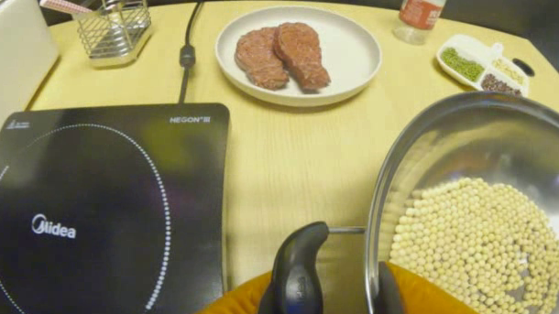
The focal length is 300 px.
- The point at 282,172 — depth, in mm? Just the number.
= 272
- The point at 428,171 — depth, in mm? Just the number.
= 200
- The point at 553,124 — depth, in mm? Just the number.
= 174
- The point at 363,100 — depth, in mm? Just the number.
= 327
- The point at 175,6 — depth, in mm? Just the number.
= 444
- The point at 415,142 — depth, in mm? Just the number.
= 169
